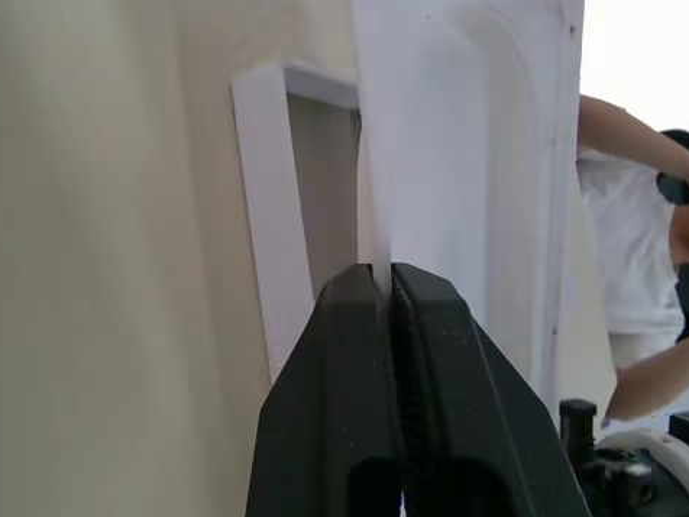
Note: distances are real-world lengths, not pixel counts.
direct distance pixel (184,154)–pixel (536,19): 0.102 m
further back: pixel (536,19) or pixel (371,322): pixel (536,19)
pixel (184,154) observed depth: 0.163 m
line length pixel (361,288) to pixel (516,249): 0.084 m
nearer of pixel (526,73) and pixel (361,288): pixel (361,288)
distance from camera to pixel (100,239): 0.136 m
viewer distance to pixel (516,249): 0.154 m
